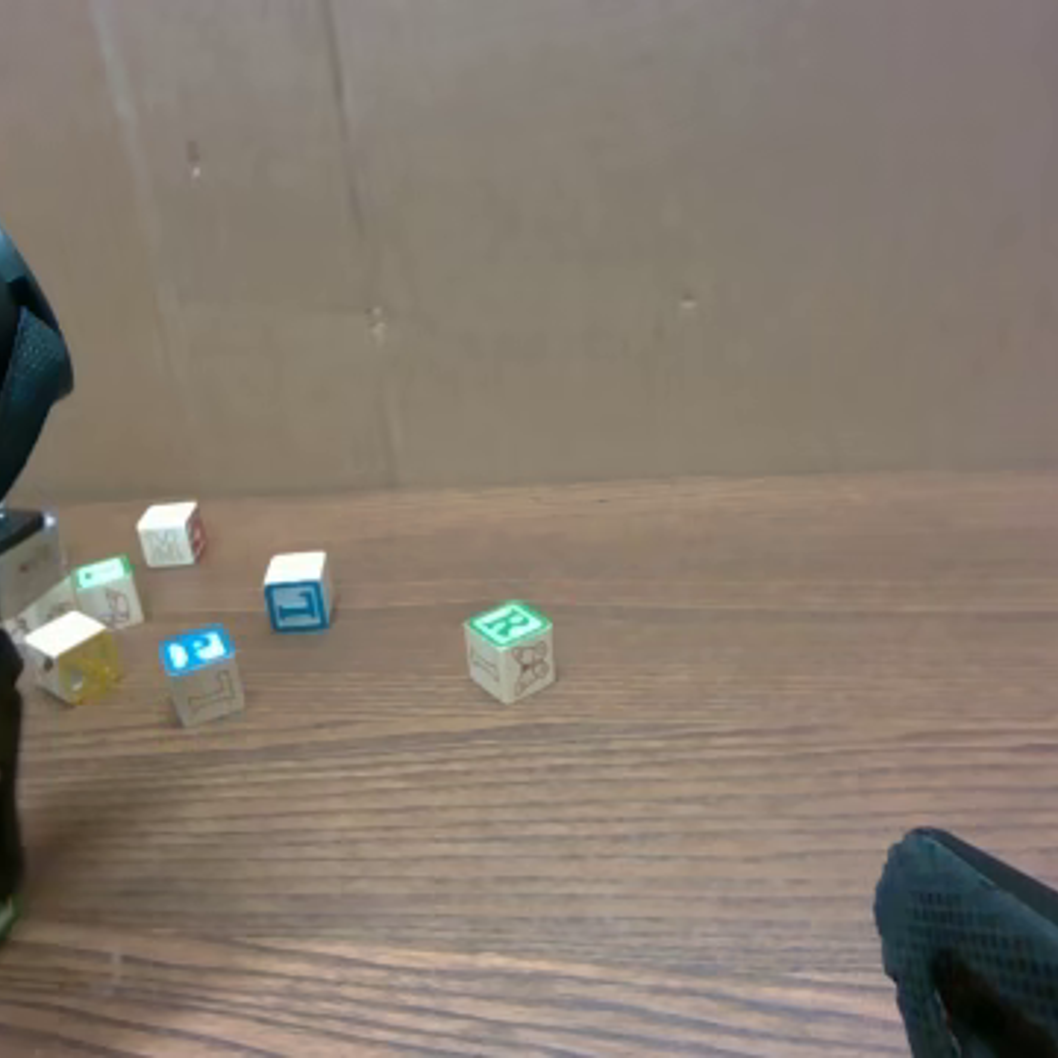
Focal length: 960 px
Prompt: Do you know how wide the wooden cube located at [72, 650] is? Reply in plain English.
Response: About 4.0 cm, judging by the image.

Prompt: Identify the one closer to the camera: the green-faced cube located at [509, 633] or the blue-faced cube located at [301, 598]. Reply in plain English.
Response: the green-faced cube

Prompt: How much jaw opening does the green-faced cube located at [509, 633] require? Reply in plain English.
Response: About 4.0 cm, judging by the image.

